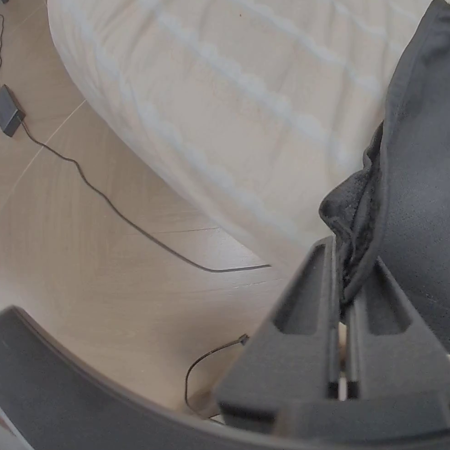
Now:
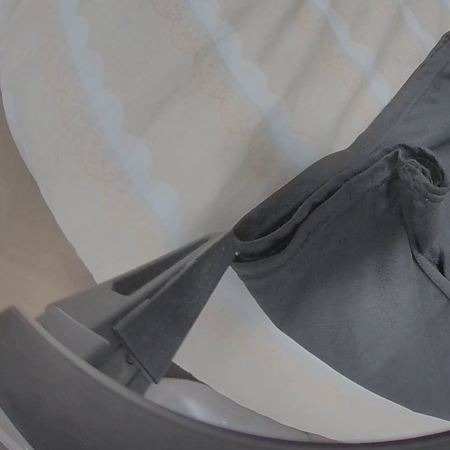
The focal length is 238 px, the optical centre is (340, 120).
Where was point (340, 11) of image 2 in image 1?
[355, 11]
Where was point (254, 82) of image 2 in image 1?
[330, 54]
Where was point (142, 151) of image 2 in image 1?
[283, 98]
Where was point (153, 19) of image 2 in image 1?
[258, 35]
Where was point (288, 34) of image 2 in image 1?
[335, 28]
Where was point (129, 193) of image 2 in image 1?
[282, 123]
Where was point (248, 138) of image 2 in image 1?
[340, 80]
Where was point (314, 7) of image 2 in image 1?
[341, 13]
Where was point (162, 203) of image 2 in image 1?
[305, 123]
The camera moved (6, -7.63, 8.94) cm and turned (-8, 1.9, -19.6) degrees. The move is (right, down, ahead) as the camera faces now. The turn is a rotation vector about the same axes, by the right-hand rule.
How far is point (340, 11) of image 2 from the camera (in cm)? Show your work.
Same point in image 1: (355, 11)
Lens distortion: too large to triangulate
Depth ≈ 17.0 cm
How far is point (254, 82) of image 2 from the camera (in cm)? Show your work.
Same point in image 1: (330, 54)
Lens distortion: small
With the camera's turn undone = (330, 54) rotated by (8, -1.9, 19.6) degrees = (351, 16)
Parallax in x = 351 - 254 = 97 px
Pixels from centre = 351 - 340 = 11 px
Depth = (focal length · move right - pixels from centre · move ahead) / parallax = (238 · 6 - 11 · 8.94) / 97 = (1428 - 98.34) / 97 = 1329.66 / 97 = 13.7 cm
